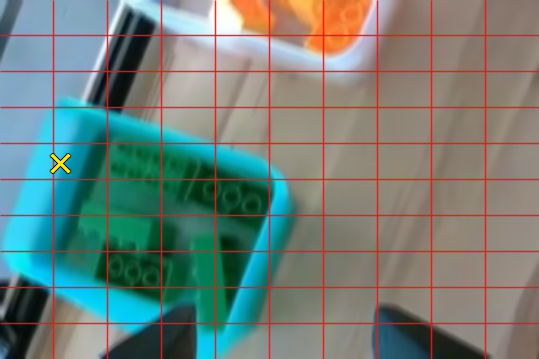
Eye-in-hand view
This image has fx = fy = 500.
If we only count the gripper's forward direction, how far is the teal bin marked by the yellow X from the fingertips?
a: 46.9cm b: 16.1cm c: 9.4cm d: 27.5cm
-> d
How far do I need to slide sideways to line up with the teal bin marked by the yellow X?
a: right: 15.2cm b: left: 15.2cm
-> b
